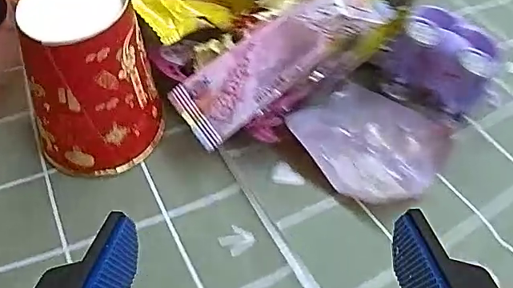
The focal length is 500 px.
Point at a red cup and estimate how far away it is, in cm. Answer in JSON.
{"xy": [96, 102], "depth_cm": 20.8}
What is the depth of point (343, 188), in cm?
24.2
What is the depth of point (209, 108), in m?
0.237
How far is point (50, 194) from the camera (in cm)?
22.8
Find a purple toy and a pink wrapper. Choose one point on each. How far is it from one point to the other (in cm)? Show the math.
Purple toy: pixel (443, 55), depth ~ 26.3 cm
Pink wrapper: pixel (278, 55), depth ~ 23.9 cm
Offset in the image plane ~ 9.3 cm
Depth offset = 26.3 - 23.9 = 2.4 cm
Distance = sqrt(offset in the image plane**2 + depth offset**2) = sqrt(9.3**2 + 2.4**2) = 9.6 cm
